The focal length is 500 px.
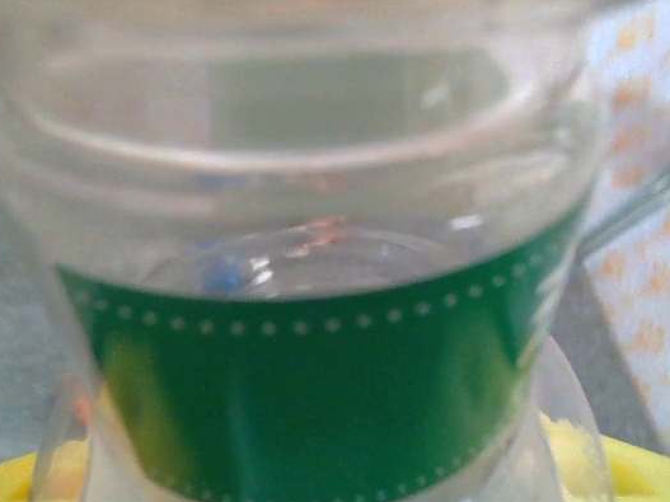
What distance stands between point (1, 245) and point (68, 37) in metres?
0.26

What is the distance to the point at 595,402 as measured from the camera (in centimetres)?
72.5

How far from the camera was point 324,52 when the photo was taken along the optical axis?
35.2 cm

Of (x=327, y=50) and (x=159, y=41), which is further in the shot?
(x=327, y=50)

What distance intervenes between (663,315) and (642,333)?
0.04m

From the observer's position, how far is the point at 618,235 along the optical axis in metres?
0.90

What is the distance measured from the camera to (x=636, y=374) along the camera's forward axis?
829 mm

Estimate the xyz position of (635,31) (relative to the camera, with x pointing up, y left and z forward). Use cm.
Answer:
(26.4, -36.0, 60.0)

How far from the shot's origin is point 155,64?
331 millimetres

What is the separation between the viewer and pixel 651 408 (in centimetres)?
79.8

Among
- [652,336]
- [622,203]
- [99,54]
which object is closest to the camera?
[99,54]

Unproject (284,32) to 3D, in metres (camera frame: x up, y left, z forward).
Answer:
(0.151, 0.035, 0.341)

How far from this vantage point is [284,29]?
340mm

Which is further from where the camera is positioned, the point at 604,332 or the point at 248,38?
the point at 604,332

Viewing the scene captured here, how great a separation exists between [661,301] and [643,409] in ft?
0.58

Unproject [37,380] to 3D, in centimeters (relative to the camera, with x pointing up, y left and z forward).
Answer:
(-11.4, 26.0, 42.9)

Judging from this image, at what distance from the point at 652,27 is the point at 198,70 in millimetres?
558

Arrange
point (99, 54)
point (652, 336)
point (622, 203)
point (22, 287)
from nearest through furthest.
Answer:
point (99, 54) < point (22, 287) < point (652, 336) < point (622, 203)

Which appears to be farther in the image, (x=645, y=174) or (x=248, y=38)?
(x=645, y=174)

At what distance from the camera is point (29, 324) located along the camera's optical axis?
0.45 meters

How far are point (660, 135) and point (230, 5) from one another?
694 millimetres

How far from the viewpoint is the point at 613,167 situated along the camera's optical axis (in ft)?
2.61

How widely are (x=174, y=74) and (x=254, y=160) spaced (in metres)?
0.08
